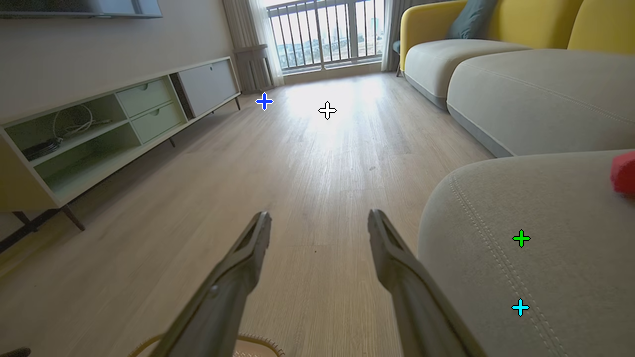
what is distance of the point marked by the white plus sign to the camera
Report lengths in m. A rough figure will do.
Approx. 2.0 metres
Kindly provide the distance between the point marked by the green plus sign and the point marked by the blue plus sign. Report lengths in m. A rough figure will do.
Approx. 2.7 metres
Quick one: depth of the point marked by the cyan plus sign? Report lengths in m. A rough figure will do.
Approx. 0.2 metres
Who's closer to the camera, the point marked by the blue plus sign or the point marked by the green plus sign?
The point marked by the green plus sign
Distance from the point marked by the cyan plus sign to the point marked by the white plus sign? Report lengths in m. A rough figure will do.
Approx. 1.9 metres
